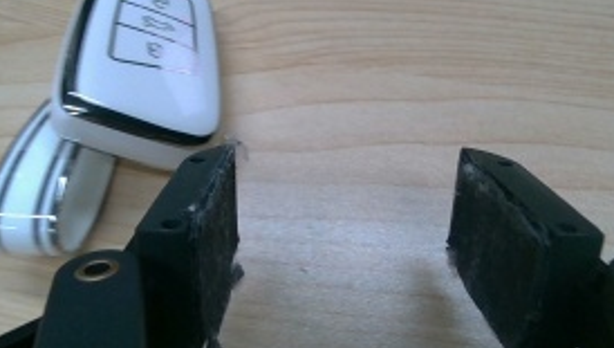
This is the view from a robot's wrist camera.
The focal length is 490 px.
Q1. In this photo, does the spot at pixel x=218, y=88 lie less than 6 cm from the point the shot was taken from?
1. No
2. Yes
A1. 1.

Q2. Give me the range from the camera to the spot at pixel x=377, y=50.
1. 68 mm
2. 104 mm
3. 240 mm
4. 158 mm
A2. 4.

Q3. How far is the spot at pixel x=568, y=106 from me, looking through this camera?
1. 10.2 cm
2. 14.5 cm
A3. 2.

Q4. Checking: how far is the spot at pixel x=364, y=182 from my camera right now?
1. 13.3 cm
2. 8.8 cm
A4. 1.

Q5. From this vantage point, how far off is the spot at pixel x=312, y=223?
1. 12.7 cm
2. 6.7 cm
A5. 1.

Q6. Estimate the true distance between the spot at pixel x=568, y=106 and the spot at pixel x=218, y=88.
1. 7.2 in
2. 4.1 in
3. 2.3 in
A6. 2.

